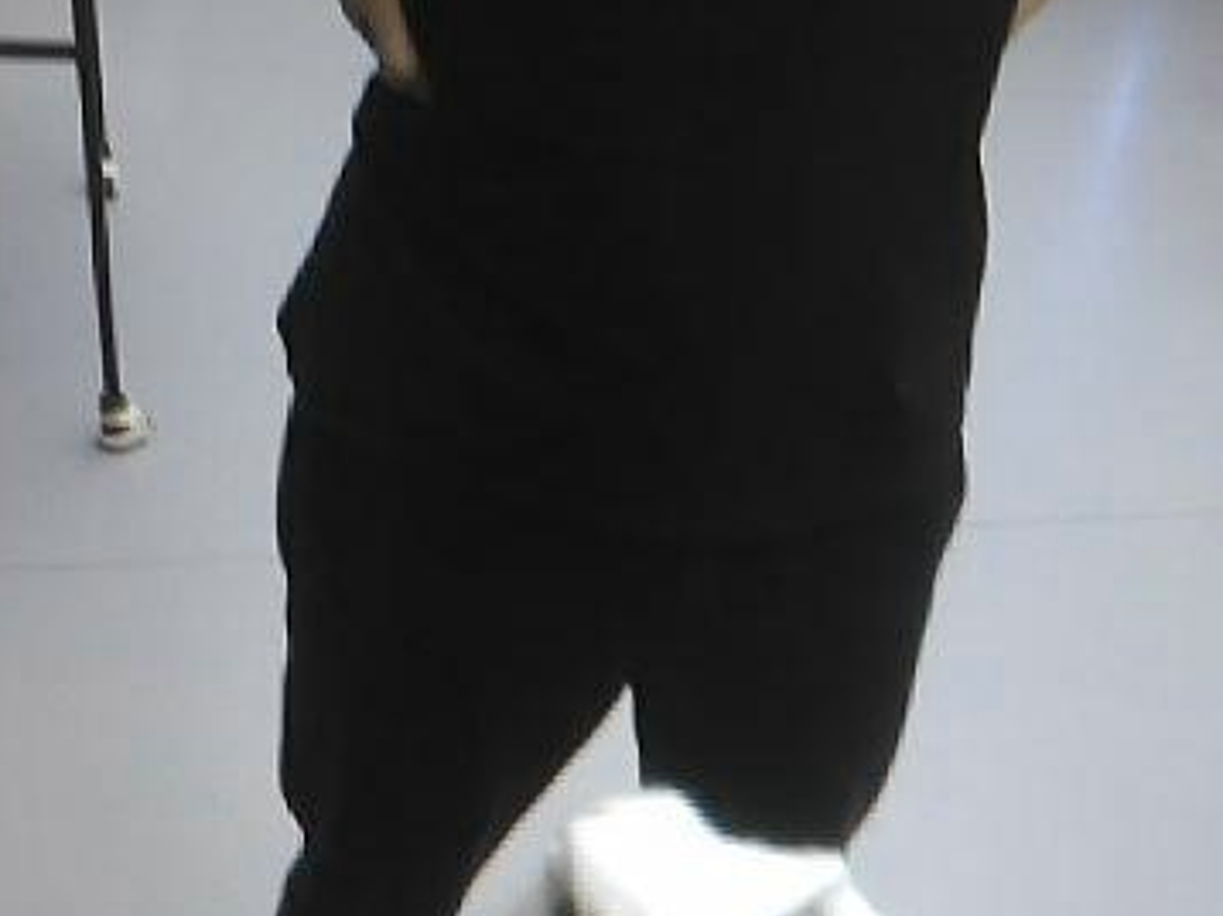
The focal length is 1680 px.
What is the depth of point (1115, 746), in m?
2.184
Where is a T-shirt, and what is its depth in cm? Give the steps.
Location: (650, 281)
Endpoints: (355, 111), (984, 201)
Size in the image = √((984 - 355)² + (201 - 111)²) = 635 px
True size ≈ 33.3 cm
Depth = focal length × true size / size in the image = 1680 × 33.3 / 635 = 88.1 cm
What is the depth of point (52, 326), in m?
3.027
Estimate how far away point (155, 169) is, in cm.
365.0
